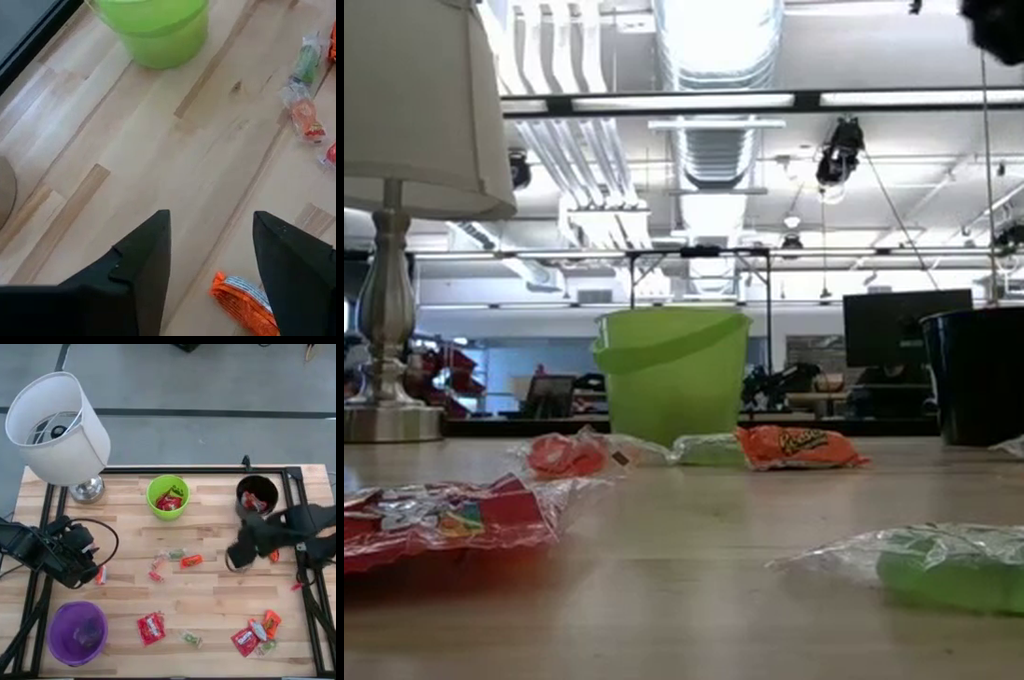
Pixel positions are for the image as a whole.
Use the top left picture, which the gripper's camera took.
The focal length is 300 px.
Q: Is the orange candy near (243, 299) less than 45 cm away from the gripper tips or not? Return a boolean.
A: true
